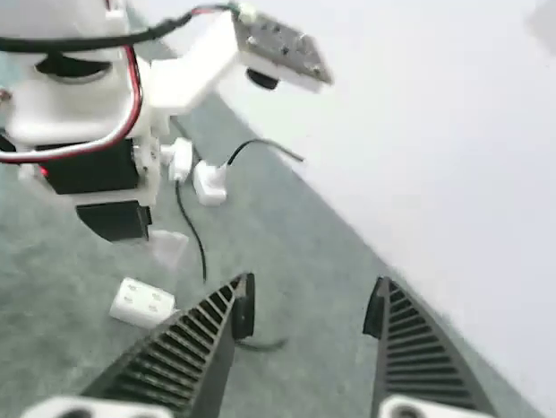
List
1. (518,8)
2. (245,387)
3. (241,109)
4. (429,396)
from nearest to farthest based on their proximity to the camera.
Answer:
(429,396)
(245,387)
(518,8)
(241,109)

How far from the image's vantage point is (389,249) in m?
0.616

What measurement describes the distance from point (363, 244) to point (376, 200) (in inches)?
2.78

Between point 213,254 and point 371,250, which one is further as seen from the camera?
point 371,250

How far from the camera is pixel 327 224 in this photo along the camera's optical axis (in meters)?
0.576

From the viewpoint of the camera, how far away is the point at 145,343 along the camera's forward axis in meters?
0.090

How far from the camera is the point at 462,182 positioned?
53.0cm

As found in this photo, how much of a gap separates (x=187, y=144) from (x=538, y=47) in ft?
1.345

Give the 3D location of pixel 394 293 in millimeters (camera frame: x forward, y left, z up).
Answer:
(113, -33, -24)

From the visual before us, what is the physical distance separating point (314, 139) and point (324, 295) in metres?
0.250

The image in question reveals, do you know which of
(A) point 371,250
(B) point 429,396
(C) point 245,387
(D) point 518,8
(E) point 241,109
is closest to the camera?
(B) point 429,396

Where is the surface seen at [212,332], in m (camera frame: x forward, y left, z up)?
(0.101, 0.016, -0.031)

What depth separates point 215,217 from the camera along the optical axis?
47.4 cm

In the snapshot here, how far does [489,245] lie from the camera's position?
0.543m

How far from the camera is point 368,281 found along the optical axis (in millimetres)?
544

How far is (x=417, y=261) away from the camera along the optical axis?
1.991 ft

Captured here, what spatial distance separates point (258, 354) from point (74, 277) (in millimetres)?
179

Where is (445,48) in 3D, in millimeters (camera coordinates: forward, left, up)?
(482, -201, 191)

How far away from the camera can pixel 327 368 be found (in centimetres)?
42.2

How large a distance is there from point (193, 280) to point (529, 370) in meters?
0.508

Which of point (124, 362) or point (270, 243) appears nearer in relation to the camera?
point (124, 362)

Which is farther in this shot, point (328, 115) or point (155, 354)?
point (328, 115)

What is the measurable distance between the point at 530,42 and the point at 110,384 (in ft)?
1.710
